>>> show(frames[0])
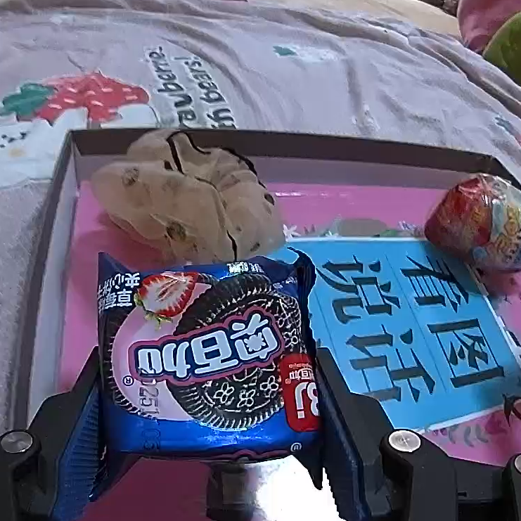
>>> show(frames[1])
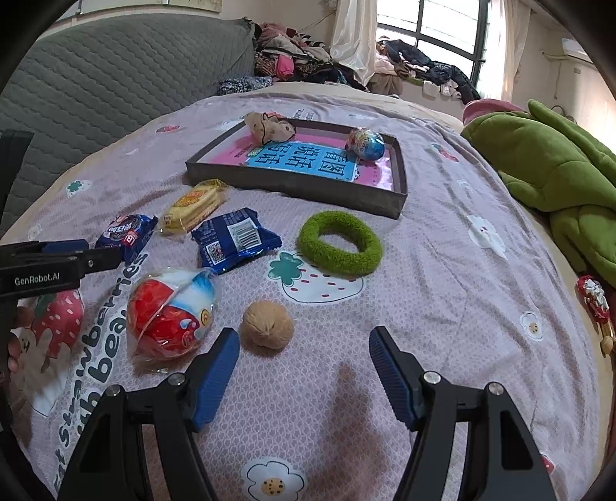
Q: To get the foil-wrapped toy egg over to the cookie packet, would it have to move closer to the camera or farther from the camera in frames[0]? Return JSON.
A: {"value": "closer"}
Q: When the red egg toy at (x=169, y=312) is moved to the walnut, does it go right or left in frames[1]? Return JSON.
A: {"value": "right"}
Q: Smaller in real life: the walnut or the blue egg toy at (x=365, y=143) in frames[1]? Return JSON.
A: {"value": "walnut"}
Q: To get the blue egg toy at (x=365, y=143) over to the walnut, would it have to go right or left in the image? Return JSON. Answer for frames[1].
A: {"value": "left"}
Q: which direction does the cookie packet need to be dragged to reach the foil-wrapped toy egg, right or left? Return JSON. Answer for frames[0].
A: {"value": "right"}
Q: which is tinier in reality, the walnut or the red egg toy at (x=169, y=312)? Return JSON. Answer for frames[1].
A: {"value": "walnut"}
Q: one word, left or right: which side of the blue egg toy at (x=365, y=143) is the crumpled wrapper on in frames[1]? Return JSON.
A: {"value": "left"}
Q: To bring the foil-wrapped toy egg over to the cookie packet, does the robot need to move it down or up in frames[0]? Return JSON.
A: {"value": "down"}
